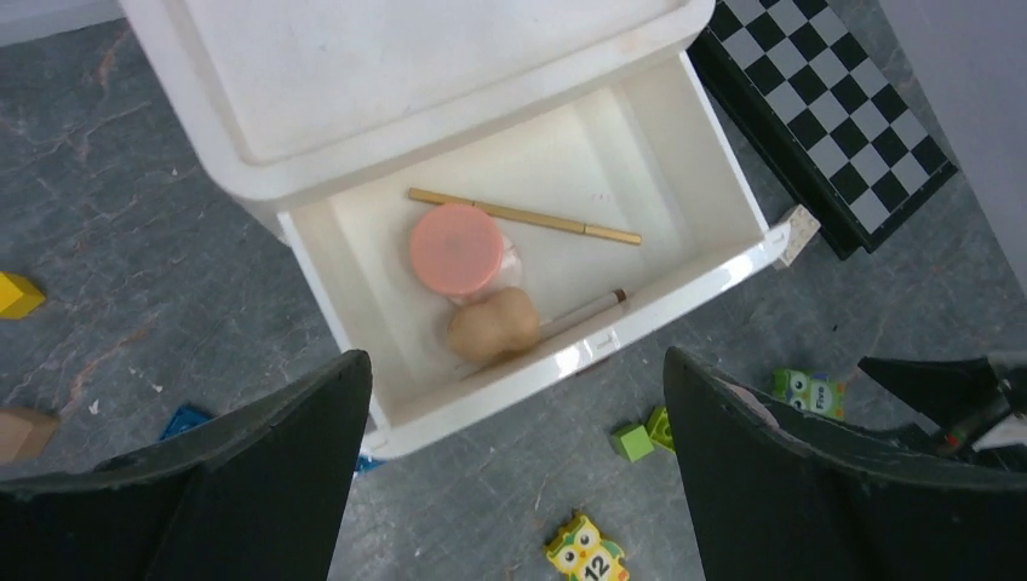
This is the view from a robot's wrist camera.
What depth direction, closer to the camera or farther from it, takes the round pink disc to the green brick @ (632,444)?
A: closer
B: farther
B: farther
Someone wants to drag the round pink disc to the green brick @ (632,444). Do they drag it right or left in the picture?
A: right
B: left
A: right
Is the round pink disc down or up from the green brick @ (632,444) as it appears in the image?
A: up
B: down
A: up
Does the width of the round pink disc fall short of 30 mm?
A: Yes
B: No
B: No
